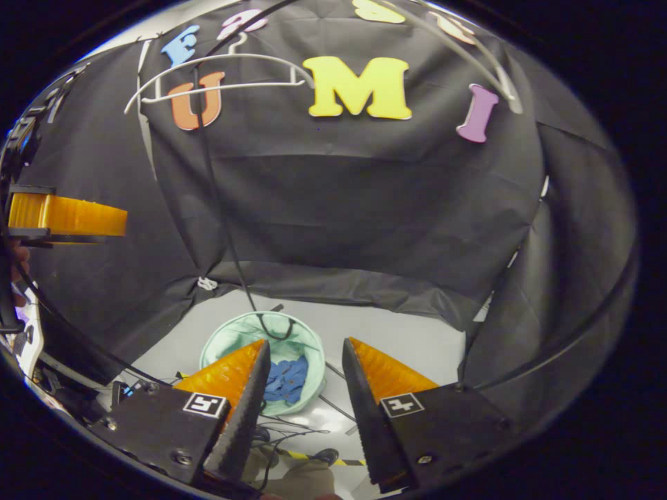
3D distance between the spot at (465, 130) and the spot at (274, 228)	99.8 cm.
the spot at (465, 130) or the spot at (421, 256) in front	The spot at (465, 130).
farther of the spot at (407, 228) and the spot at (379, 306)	The spot at (379, 306).
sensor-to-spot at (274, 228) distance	108.9 cm.
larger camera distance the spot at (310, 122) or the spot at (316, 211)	The spot at (316, 211).
